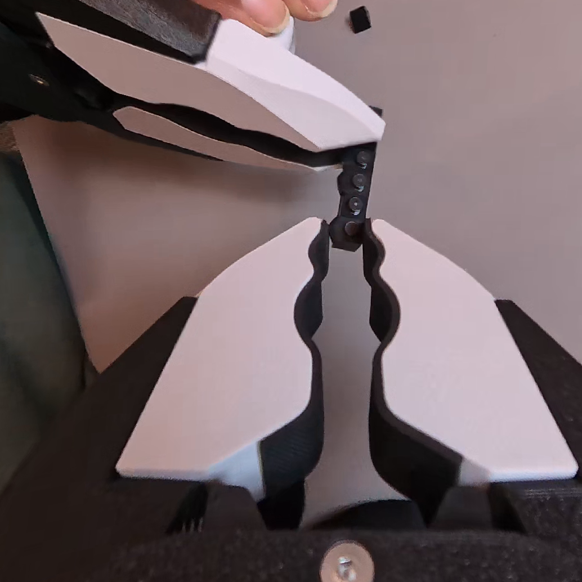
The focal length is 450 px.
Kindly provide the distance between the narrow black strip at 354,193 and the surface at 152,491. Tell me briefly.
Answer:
10.0 cm or so.
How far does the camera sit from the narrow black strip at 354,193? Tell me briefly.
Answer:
The narrow black strip at 354,193 sits about 13.9 cm away.
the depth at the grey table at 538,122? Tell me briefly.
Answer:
Depth: 16.8 cm.
